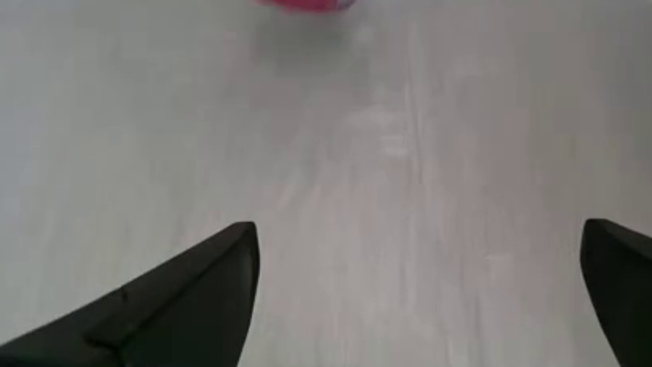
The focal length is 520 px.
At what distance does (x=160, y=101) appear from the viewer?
11.15 inches

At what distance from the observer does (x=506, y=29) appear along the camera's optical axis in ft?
1.05

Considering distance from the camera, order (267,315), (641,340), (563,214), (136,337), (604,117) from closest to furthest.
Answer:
1. (136,337)
2. (641,340)
3. (267,315)
4. (563,214)
5. (604,117)

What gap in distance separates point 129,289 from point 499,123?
25.1 cm

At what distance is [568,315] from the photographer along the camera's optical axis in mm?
242

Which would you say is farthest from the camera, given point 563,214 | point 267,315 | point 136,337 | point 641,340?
point 563,214

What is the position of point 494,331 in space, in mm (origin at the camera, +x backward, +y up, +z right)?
(-238, -69, 80)

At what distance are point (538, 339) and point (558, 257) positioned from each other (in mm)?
44

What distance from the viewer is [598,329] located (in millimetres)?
240

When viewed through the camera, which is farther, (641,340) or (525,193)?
(525,193)

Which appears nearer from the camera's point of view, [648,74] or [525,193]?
[525,193]

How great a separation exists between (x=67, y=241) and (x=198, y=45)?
0.413 ft

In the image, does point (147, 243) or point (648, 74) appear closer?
point (147, 243)

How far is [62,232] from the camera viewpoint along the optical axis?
25.0 cm

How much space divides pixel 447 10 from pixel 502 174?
119 mm

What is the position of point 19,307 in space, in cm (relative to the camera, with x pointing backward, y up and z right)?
(-23.5, -5.3, -13.0)

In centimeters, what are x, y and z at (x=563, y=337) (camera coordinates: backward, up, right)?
(-23.8, -7.3, 11.3)

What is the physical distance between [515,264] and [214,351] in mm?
202

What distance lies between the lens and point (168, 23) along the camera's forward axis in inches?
12.03

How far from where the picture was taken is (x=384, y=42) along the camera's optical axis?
1.014 feet

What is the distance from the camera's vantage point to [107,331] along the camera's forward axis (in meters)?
0.07

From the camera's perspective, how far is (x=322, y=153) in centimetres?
27.4

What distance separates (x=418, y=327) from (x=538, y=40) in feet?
0.66
